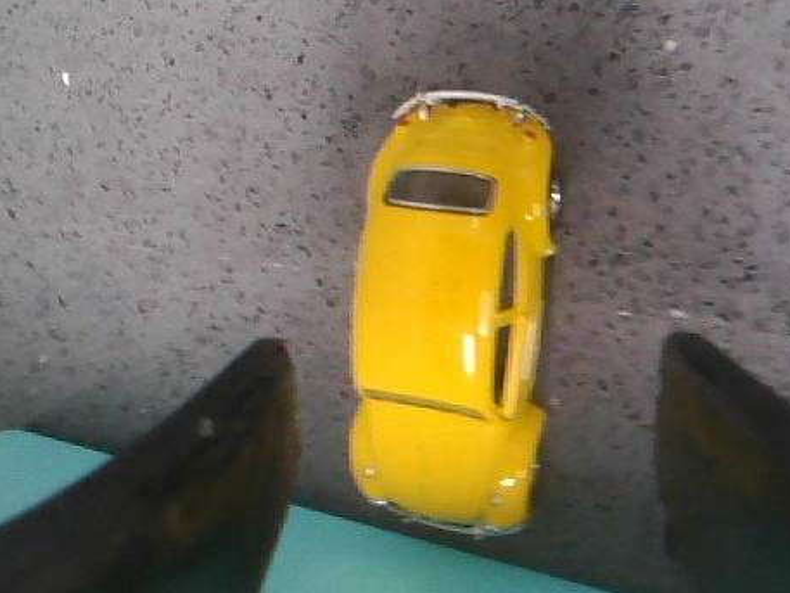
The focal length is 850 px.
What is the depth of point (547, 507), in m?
0.224
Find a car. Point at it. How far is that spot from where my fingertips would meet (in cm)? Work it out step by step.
Where the fingertips would meet: at (464, 441), depth ~ 11.6 cm
Car: at (464, 197), depth ~ 19.0 cm
Forward = object depth - fingertip depth = 19.0 - 11.6 = 7.4 cm
Right of the fingertips ~ 0.0 cm
Down from the fingertips ~ -3.3 cm
Distance = sqrt(forward**2 + right**2 + down**2) = sqrt(7.4**2 + 0.0**2 + (-3.3)**2) = 8.1 cm
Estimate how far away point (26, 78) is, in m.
0.271
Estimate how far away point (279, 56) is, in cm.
24.2
